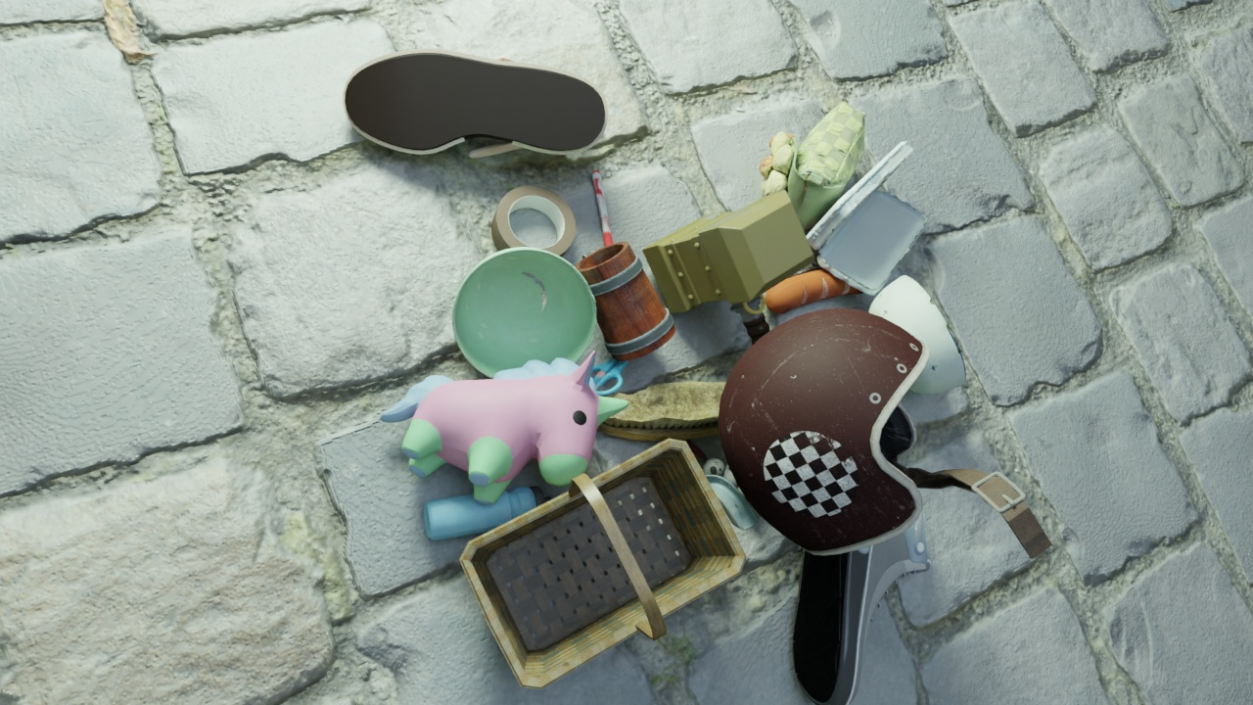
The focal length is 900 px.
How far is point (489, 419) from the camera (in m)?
0.85
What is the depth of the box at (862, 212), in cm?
115.4
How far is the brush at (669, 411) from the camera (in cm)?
101.3
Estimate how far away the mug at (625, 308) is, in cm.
101.0
